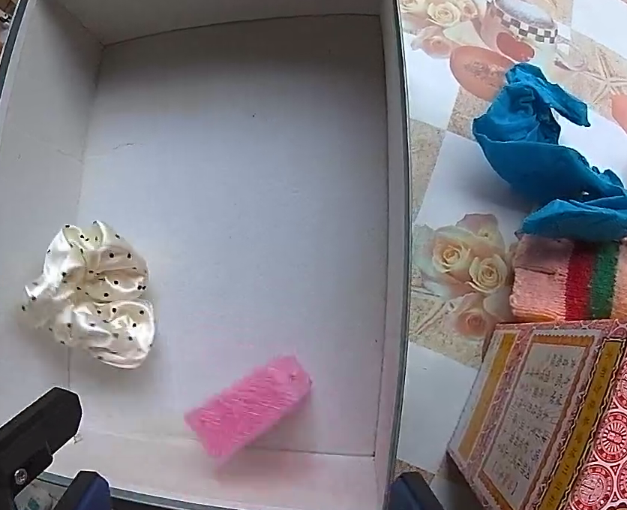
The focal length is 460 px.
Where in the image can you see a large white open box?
(397, 158)

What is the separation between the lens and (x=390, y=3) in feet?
0.62

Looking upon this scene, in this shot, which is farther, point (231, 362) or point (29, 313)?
point (231, 362)

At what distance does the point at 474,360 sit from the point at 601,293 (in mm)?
83

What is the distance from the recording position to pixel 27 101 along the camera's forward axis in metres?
0.22

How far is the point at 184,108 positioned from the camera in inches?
11.20

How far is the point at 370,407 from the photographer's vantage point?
0.24 meters

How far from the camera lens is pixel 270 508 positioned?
160 millimetres

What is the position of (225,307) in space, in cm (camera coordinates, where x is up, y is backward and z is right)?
(-3.0, -26.0, -5.0)

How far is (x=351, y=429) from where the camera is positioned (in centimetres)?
24.4

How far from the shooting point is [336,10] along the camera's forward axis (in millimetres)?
279

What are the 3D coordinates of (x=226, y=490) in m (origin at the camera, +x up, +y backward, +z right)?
(-0.099, -0.176, -0.036)

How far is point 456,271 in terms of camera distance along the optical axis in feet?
0.83

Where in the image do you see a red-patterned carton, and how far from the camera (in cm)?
(611, 458), 9.5 cm

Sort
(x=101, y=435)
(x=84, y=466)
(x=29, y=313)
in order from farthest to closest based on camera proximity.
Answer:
(x=101, y=435), (x=29, y=313), (x=84, y=466)

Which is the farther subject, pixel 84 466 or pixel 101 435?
pixel 101 435

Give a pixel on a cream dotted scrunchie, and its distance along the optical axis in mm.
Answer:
(90, 300), 236 mm

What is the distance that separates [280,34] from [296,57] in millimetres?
22

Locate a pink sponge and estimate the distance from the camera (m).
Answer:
(247, 417), 0.203 m

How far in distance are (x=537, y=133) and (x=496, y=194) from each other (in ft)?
0.15

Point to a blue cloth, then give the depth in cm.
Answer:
(544,158), 21.9 cm

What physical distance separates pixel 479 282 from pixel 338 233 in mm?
84
